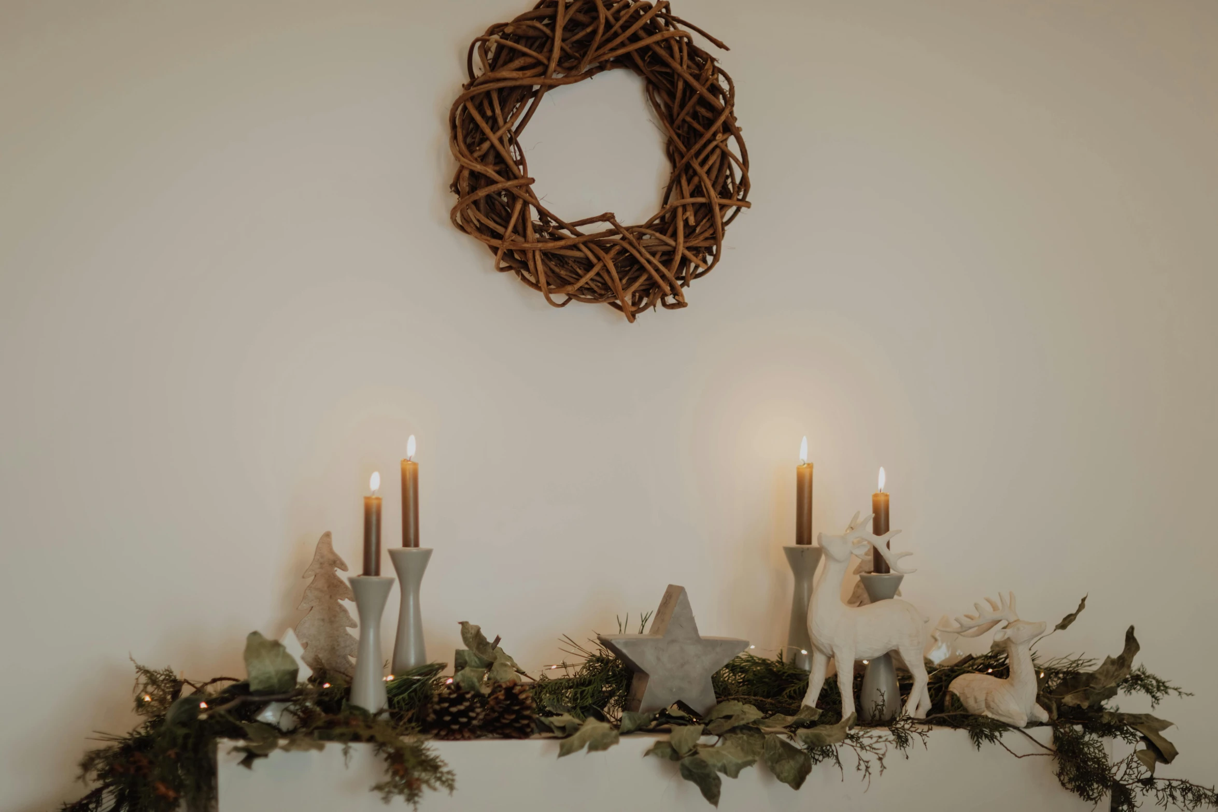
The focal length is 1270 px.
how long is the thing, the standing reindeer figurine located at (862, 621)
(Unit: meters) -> 0.242 m
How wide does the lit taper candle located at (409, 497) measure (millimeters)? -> 20 mm
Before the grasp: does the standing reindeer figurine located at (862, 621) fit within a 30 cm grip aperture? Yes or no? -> yes
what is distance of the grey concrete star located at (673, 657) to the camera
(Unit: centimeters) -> 155.7 cm
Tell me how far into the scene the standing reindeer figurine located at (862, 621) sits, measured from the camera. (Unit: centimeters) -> 157.4 cm
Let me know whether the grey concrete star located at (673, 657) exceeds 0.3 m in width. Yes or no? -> no
